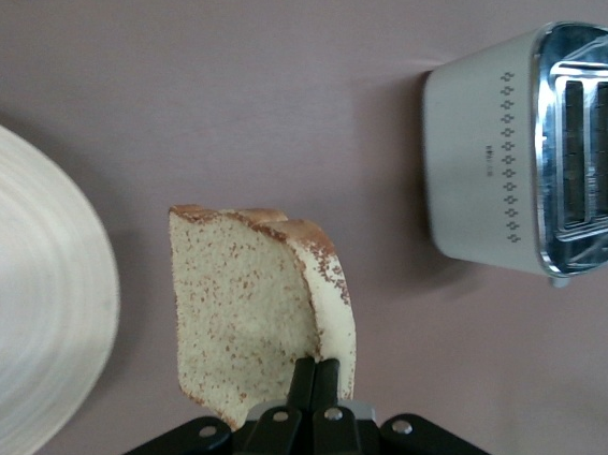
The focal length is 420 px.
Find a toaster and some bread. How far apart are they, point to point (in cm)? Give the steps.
Toaster: at (530, 152), depth ≈ 38.7 cm
Bread: at (257, 308), depth ≈ 16.5 cm
Difference in the image plane ≈ 23.3 cm
Depth difference = 38.7 - 16.5 = 22.2 cm
Distance = sqrt(difference in the image plane^2 + depth difference^2) = sqrt(23.3^2 + 22.2^2) = 32.2 cm
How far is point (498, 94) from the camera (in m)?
0.411
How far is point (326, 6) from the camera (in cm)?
45.4
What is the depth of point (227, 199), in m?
0.417
